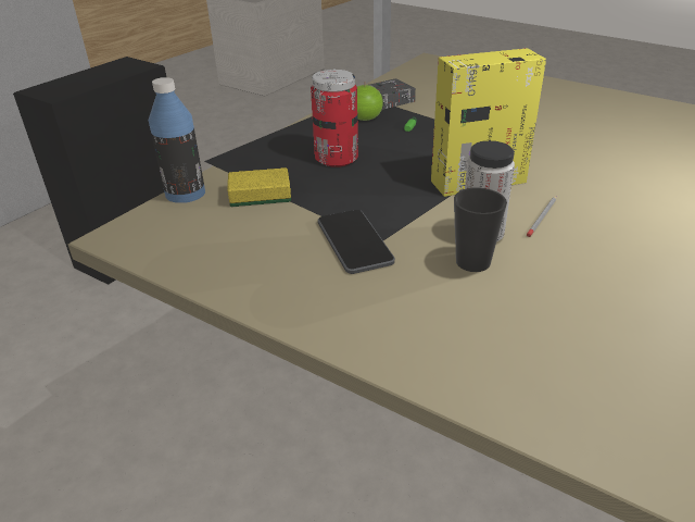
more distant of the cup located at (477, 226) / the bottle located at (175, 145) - The bottle.
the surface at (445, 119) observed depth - 94.3 cm.
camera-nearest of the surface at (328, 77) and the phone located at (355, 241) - The phone located at (355, 241).
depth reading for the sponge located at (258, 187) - 98.1 cm.
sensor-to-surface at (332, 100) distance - 102.3 cm.
